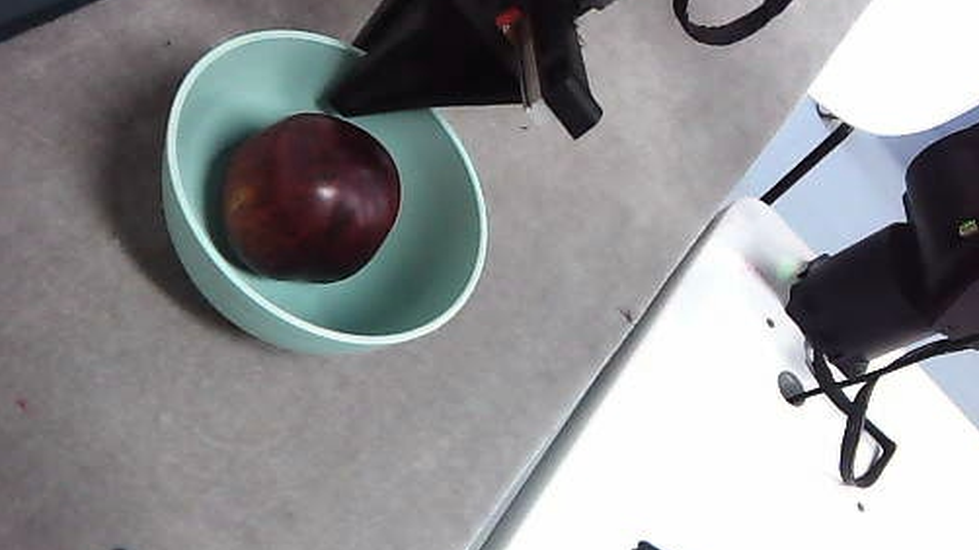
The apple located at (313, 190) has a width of 6 cm.
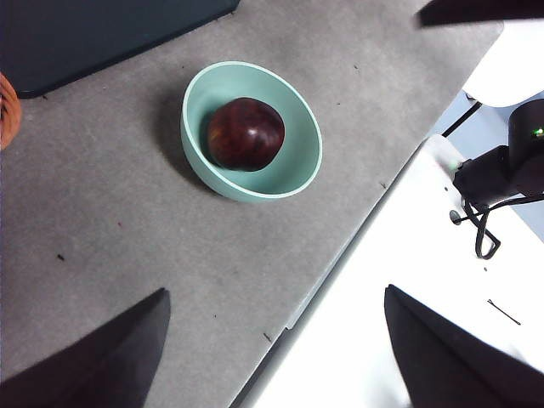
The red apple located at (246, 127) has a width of 6 cm.
